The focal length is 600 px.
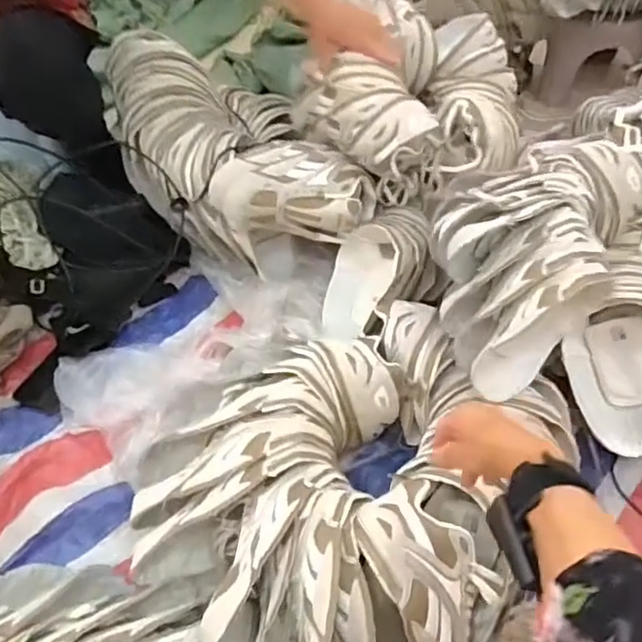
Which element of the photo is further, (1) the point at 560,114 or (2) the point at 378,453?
(1) the point at 560,114

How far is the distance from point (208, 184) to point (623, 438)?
0.724 meters

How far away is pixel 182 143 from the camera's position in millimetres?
1005

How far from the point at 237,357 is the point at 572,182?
556mm

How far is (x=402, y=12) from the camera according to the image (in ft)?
3.413

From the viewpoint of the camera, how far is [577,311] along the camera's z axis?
84.0 centimetres

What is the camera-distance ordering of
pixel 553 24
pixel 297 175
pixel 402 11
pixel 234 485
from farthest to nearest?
pixel 553 24, pixel 402 11, pixel 297 175, pixel 234 485

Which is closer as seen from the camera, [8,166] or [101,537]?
[101,537]

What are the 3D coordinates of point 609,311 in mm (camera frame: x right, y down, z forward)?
(428, -15, 856)

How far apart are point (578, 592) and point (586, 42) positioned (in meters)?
1.392

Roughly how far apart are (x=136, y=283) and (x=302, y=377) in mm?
363

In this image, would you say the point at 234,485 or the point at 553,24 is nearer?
the point at 234,485

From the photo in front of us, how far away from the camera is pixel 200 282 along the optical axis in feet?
3.532

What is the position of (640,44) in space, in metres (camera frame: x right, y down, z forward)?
(0.745, -0.643, 1.372)

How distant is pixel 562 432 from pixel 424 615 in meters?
0.313

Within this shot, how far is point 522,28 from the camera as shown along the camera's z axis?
4.131 ft

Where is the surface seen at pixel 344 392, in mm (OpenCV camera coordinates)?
(32, 95, 788)

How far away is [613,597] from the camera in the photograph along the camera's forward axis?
27.8cm

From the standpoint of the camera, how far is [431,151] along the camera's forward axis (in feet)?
3.090

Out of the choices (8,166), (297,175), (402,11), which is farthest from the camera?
(8,166)

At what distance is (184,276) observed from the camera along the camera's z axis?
109.3 cm

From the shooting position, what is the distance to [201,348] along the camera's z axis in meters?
0.993

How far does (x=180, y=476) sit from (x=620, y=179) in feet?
2.293
